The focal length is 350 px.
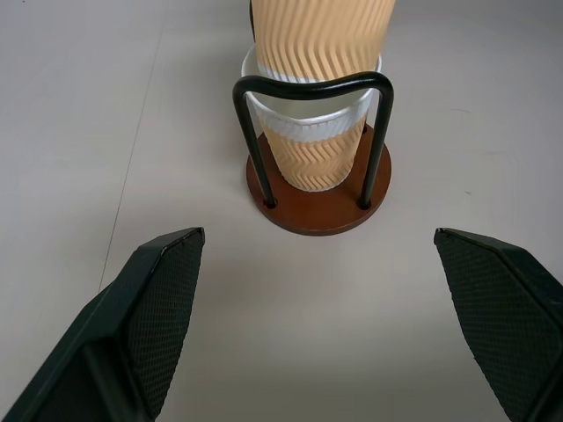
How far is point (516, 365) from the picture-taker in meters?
0.068

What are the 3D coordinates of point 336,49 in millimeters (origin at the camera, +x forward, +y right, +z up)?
(135, 21, 64)

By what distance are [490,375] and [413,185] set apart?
188 mm

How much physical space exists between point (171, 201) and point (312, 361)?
0.505 ft

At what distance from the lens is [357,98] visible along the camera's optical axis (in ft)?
0.534

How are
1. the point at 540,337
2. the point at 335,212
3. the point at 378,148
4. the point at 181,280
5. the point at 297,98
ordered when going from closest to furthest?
1. the point at 540,337
2. the point at 181,280
3. the point at 297,98
4. the point at 378,148
5. the point at 335,212

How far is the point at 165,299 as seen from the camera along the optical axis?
7.4 centimetres

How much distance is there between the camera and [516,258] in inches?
2.86

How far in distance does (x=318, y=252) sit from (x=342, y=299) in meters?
0.036

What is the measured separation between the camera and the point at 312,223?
0.231 meters

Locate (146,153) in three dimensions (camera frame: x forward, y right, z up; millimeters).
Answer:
(287, -112, 49)

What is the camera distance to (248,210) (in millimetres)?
258

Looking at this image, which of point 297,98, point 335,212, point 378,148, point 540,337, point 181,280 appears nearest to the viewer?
point 540,337

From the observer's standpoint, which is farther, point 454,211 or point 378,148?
point 454,211

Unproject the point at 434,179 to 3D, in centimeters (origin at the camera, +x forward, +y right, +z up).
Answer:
(24.9, 10.9, 2.3)

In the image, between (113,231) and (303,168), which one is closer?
(303,168)

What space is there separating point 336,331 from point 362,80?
15.2 cm

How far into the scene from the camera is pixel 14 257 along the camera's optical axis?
0.265 m

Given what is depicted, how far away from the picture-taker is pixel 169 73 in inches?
12.71

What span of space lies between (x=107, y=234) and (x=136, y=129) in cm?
9.6

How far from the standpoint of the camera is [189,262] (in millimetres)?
91

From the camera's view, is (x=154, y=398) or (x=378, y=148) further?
(x=378, y=148)

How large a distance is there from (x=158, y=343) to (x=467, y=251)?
7.6cm
